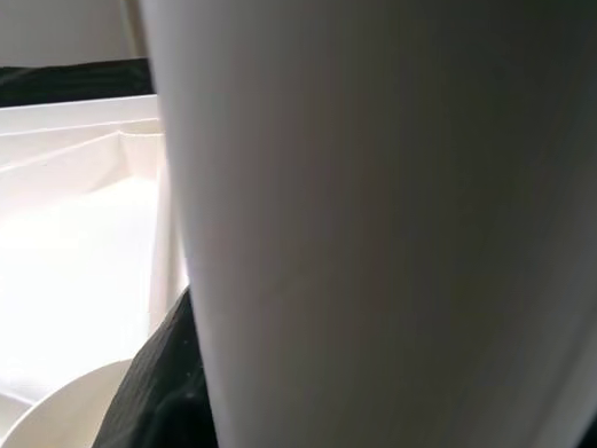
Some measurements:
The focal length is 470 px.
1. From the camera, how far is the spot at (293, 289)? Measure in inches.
2.3 inches.
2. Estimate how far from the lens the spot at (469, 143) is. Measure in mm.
46 millimetres.
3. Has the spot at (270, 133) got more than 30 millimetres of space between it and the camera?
Yes.
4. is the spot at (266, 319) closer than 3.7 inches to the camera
Yes.
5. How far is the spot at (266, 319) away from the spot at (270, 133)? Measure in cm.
2.5 centimetres.
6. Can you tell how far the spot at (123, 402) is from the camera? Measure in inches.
2.6 inches.
